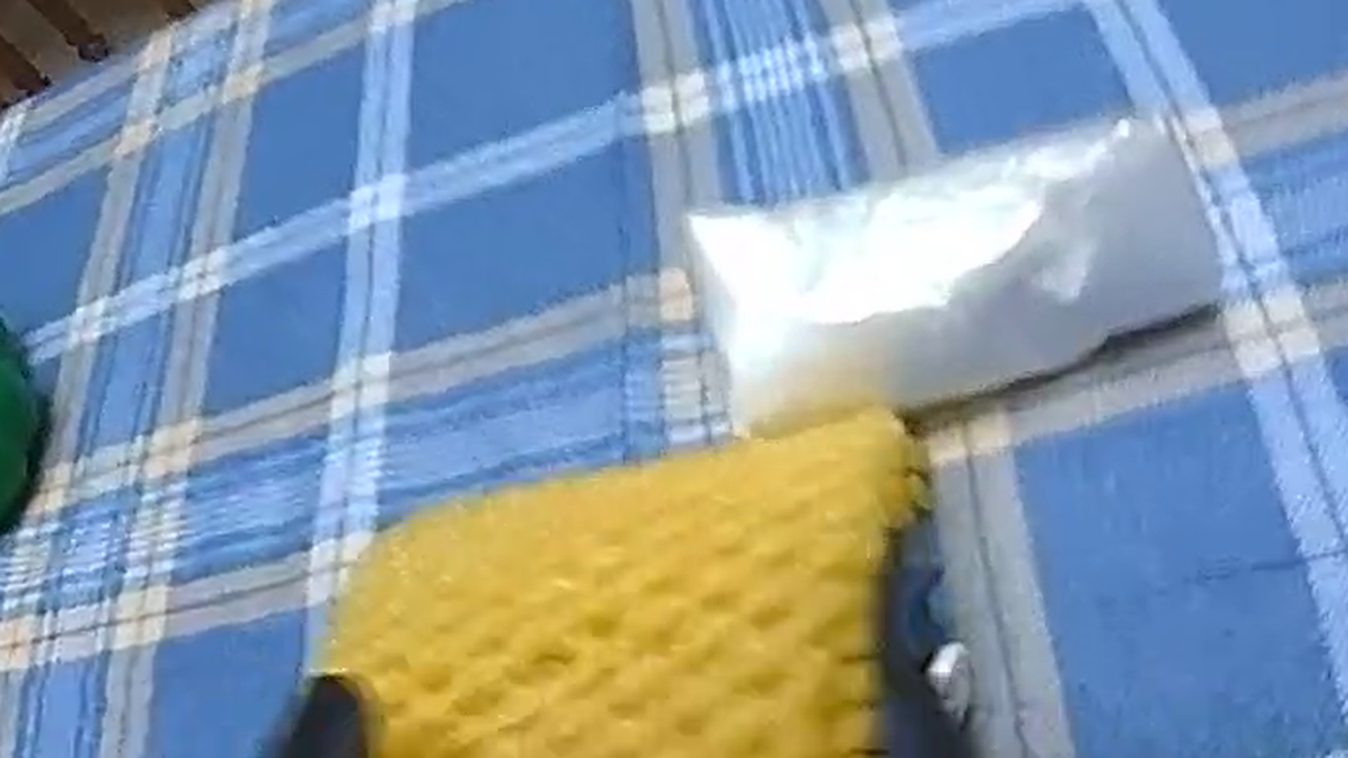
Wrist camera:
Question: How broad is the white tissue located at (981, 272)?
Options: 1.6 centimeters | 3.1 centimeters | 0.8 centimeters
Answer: 3.1 centimeters

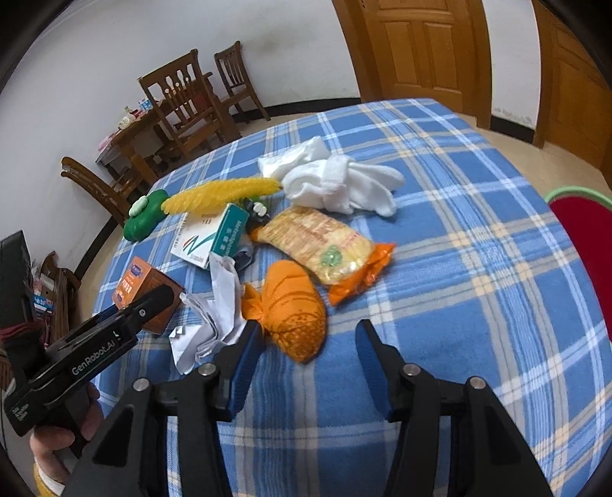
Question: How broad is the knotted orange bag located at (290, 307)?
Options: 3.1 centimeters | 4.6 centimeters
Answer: 4.6 centimeters

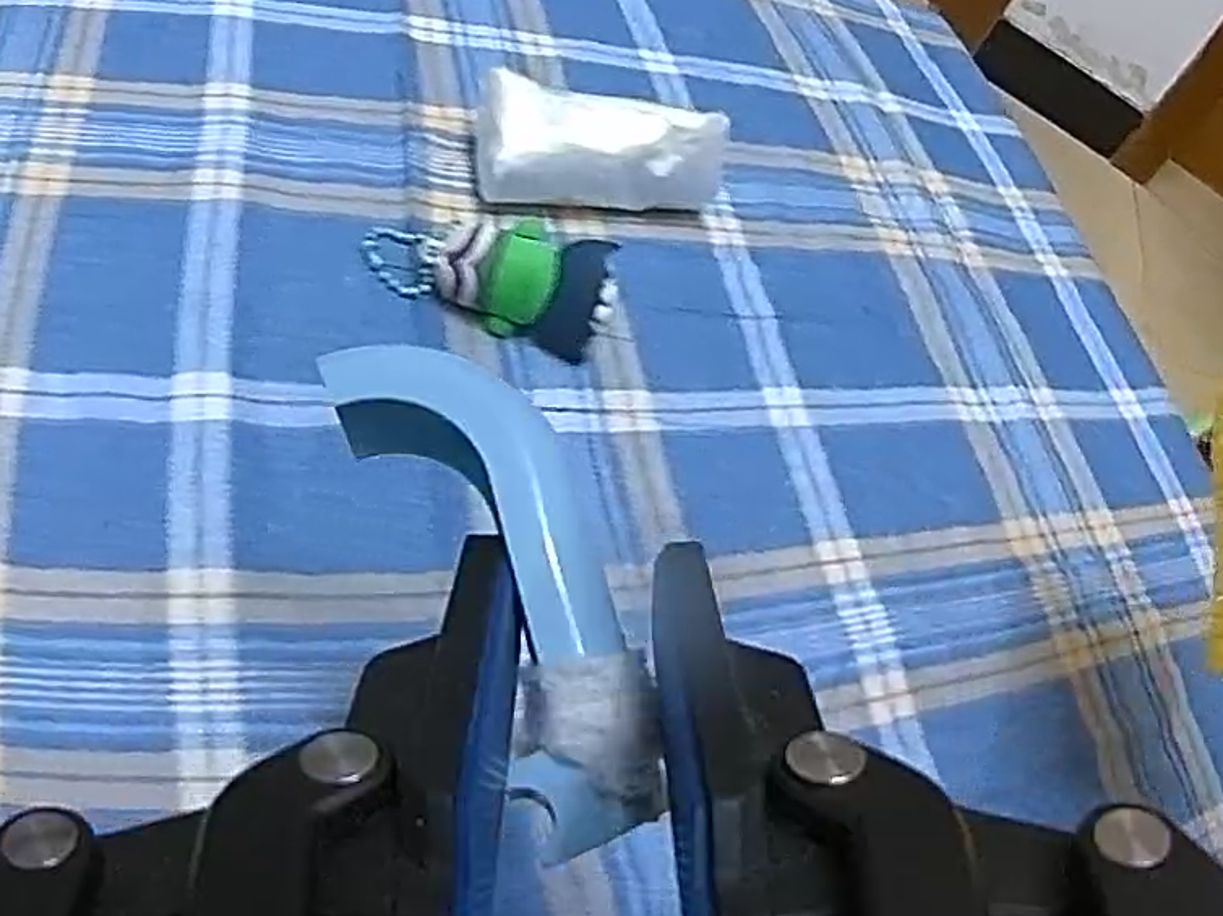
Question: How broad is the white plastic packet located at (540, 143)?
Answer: 3.1 centimeters

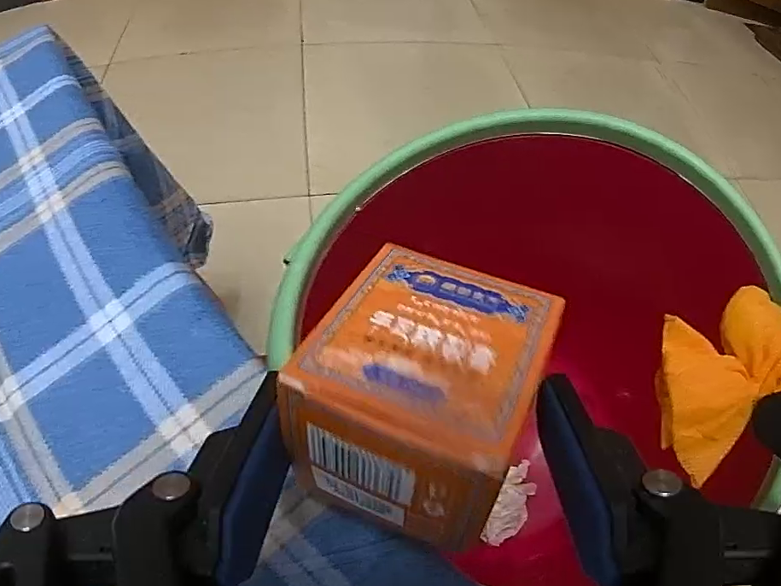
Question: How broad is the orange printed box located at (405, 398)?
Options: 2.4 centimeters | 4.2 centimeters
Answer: 4.2 centimeters

